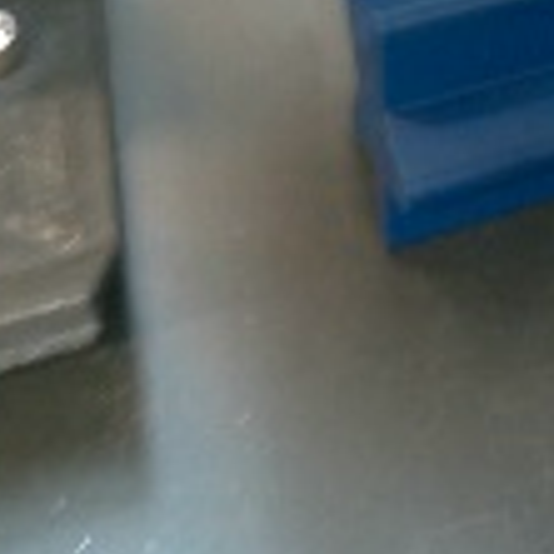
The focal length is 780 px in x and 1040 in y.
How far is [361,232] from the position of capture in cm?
17.1

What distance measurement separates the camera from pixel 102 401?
0.528ft

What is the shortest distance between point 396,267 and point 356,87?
3.8cm

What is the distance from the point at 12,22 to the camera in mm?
182

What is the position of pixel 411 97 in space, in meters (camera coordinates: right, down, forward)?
(0.026, -0.026, 0.148)

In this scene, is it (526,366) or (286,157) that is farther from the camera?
(286,157)

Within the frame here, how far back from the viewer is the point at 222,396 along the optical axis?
6.28 inches

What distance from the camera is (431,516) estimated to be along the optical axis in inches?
5.83

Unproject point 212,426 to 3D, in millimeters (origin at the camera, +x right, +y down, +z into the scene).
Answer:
(-12, 21, 158)

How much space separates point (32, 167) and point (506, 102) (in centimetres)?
10.0

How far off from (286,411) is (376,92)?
0.165ft

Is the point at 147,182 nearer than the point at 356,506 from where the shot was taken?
No

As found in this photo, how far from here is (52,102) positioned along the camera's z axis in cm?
18.0

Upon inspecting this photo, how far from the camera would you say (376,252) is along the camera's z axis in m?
0.170

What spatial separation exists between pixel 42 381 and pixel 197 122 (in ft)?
0.179

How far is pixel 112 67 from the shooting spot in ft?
0.631

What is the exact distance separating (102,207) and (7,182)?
0.021 meters

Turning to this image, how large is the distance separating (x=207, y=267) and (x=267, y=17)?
0.055 metres

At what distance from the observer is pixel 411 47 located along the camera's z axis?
0.468 ft

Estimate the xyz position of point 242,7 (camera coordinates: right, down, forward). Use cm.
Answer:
(-0.9, -5.2, 19.7)

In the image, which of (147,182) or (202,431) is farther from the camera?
(147,182)
